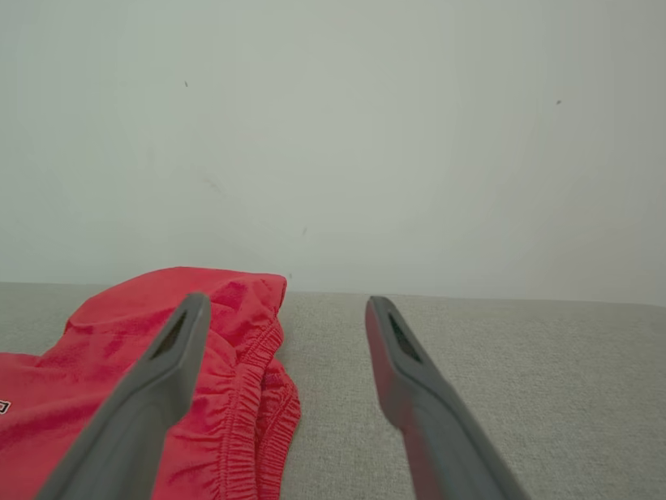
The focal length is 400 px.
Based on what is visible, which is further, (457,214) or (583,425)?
(457,214)

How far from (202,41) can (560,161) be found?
59.0 cm

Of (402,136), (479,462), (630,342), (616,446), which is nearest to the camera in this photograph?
(479,462)

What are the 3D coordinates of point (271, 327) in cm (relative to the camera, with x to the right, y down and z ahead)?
(-4.3, 5.4, 27.1)

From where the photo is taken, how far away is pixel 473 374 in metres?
0.31

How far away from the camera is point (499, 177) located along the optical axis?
0.67m

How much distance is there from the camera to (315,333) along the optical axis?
14.27 inches

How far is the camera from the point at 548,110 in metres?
0.64

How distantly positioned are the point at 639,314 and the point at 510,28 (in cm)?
42.7

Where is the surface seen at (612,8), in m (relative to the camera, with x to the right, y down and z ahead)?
(0.385, -0.333, 0.598)

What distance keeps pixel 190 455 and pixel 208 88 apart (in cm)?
61.6

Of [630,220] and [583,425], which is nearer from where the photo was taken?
[583,425]

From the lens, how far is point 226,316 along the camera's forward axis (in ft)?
0.86

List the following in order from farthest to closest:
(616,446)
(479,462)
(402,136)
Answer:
(402,136) > (616,446) > (479,462)

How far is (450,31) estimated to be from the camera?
2.023ft

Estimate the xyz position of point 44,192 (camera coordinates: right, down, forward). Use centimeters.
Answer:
(-55.5, -11.2, 71.9)

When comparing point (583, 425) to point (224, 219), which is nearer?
point (583, 425)

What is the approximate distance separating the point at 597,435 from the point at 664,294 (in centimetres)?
60.6

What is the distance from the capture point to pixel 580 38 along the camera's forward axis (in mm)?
611

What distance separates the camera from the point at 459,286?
28.60 inches

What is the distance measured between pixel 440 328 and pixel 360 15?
0.48 m

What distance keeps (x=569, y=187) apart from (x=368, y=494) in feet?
2.04

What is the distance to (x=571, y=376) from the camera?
0.32 metres
